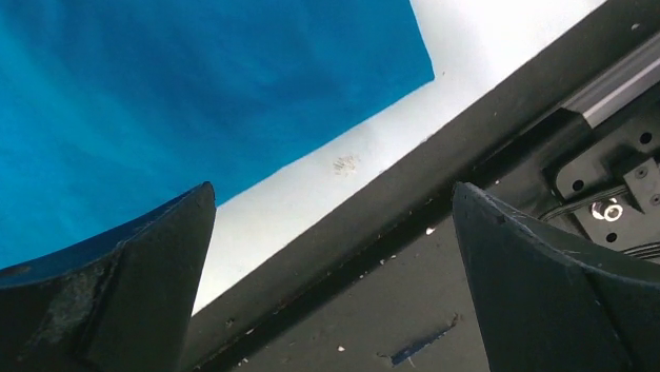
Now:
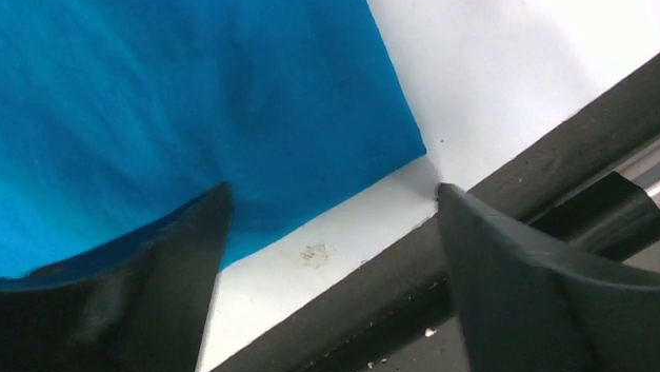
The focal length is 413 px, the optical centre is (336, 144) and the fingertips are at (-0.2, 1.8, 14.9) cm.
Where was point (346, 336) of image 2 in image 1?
[358, 249]
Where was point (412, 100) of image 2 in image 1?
[424, 31]
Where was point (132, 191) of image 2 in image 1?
[206, 103]
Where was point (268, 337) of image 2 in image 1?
[298, 244]
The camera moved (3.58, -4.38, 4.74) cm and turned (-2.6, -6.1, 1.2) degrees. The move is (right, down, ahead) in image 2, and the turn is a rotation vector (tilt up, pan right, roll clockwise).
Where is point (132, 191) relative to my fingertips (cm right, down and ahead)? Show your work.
Same point in image 1: (206, 103)
Lens distortion: small
Without the rotation = (206, 103) rotated by (2.6, 6.1, -1.2) degrees = (251, 88)
Disparity in x = 251 - 132 = 119 px
Pixels from centre = 251 - 336 = -85 px
Depth = (focal length × move right - pixels from centre × move ahead) / disparity = (413 × 3.58 - (-85) × 4.74) / 119 = (1478.54 - (-402.9)) / 119 = 1881.44 / 119 = 15.8 cm
Right of the camera = (x - centre x) × depth / focal length = (132 - 336) × 15.8 / 413 = -7.8 cm
Down from the camera = (y - centre y) × depth / focal length = (191 - 144) × 15.8 / 413 = 1.8 cm
Offset = (right, down, depth) - fingertips = (-7.8, 1.8, 15.8) - (-0.2, 1.8, 14.9) = (-7.6, 0.0, 0.9) cm
Would the fingertips close on that exact spot? no
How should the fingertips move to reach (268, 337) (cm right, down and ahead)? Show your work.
Same point in image 1: (298, 244)
Lens distortion: small
Without the rotation = (298, 244) rotated by (2.6, 6.1, -1.2) degrees = (344, 224)
Disparity in y = 224 - 337 = -113 px
Pixels from centre = 224 - 144 = 80 px
Depth = (focal length × move down - pixels from centre × move ahead) / disparity = (413 × (-4.38) - 80 × 4.74) / (-113) = (-1808.94 - 379.2) / (-113) = -2188.14 / (-113) = 19.4 cm
Right of the camera = (x - centre x) × depth / focal length = (268 - 336) × 19.4 / 413 = -3.2 cm
Down from the camera = (y - centre y) × depth / focal length = (337 - 144) × 19.4 / 413 = 9.1 cm
Offset = (right, down, depth) - fingertips = (-3.2, 9.1, 19.4) - (-0.2, 1.8, 14.9) = (-3.0, 7.3, 4.5) cm
Would the fingertips close on that exact spot? no
